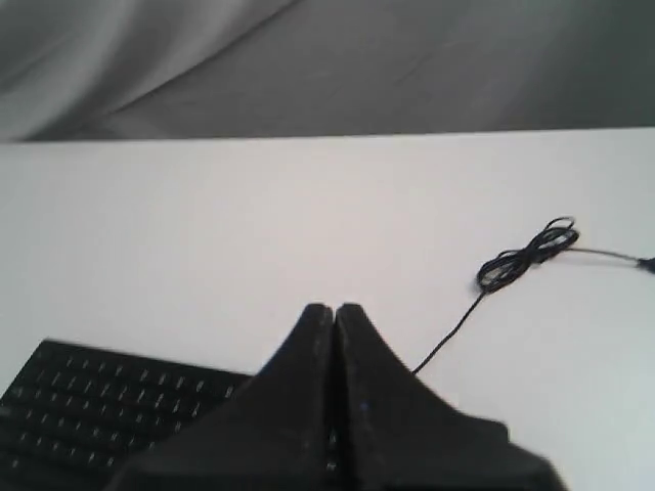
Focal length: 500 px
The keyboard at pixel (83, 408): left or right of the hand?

Left.

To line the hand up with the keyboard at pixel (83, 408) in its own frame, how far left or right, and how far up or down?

Left 205 millimetres and down 223 millimetres.

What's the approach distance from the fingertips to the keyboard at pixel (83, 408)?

About 252 millimetres.

